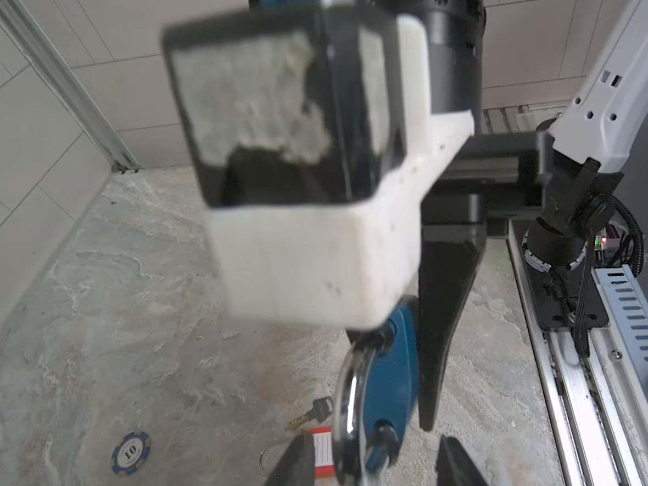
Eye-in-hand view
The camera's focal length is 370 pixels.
Query: Determine whether the blue padlock located at (391,381) is located at a distance greater than 30 centimetres from the camera. Yes or no?
Result: No.
Query: What depth does the camera see the spot at pixel (110,410) at? I need it in cm. Digits only.
Result: 46.9
Query: Which of the spot at pixel (448,406) and the spot at pixel (350,363) is at the greater distance from the camera?
Result: spot at pixel (448,406)
Query: So which is further, the spot at pixel (161,170) or the spot at pixel (227,446)?
Result: spot at pixel (161,170)
Query: Report the point-to-point distance between the spot at pixel (227,446) and the blue padlock located at (391,381). I need it in cm. Digits only.
Result: 34.9
Query: The spot at pixel (568,177) is how far from the camera? I need it in cm. Digits only.
Result: 32.8
Query: Depth reading at the spot at pixel (586,274)? I need it in cm. Digits only.
Result: 34.5
